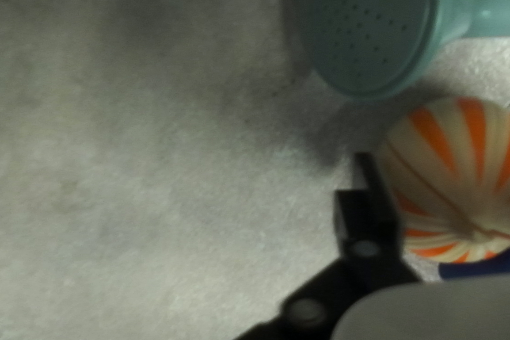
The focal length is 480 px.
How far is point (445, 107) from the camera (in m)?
0.133
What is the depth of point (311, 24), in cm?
13.6
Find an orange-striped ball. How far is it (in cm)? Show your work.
Position in the image: (463, 164)
Endpoints: (443, 98), (491, 257)
Size in pixels = √((491 - 443)² + (257 - 98)²) = 166 px
Actual size ≈ 4.5 cm
Depth = focal length × actual size / size in pixels = 480 × 4.5 / 166 = 13.0 cm
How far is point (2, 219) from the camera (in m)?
0.184
